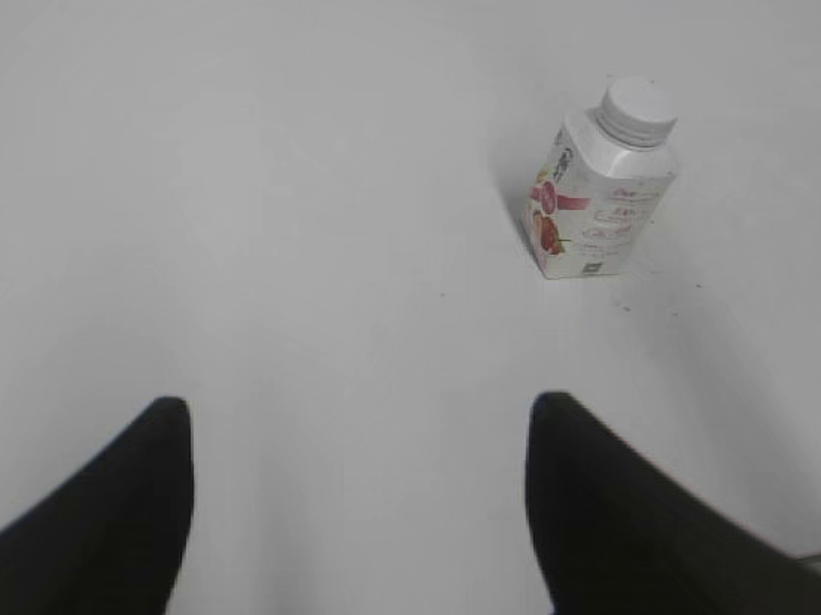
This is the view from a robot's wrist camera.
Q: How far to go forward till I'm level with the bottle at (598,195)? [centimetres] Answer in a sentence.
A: To be level with the bottle at (598,195), the gripper must still advance 26 cm.
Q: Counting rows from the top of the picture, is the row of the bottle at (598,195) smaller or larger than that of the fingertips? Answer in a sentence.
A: The row number is smaller for the bottle at (598,195).
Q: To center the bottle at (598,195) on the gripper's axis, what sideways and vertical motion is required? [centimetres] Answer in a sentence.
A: To line the gripper up with the bottle at (598,195) in its own frame, it should move 12 cm to the right and 4 cm down.
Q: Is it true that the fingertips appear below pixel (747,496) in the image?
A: No.
